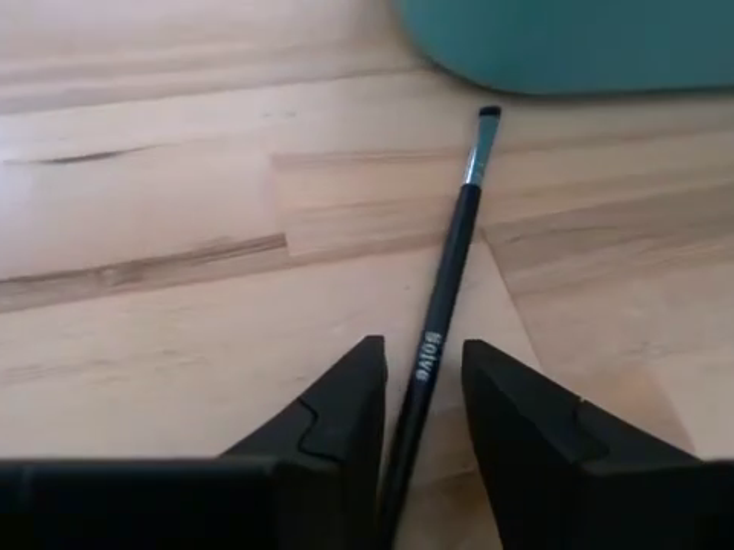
In this image, the depth of the spot at pixel (412, 515) is roughly 9.8 cm.
The spot at pixel (623, 177) sits deeper in the scene than the spot at pixel (399, 445), by 3.7 cm.
Taking depth into account, the spot at pixel (620, 387) and the thin black paintbrush located at (445, 275) are 4.7 cm apart.
In the comparison between the spot at pixel (620, 387) and the spot at pixel (676, 220), the closer to the camera is the spot at pixel (620, 387).
Taking depth into account, the spot at pixel (412, 515) and the spot at pixel (425, 433) are 1.6 cm apart.
The thin black paintbrush located at (445, 275) lies at roughly 11.4 cm from the camera.
The segment joining the spot at pixel (399, 445) and the spot at pixel (451, 274) has a length of 4.0 cm.
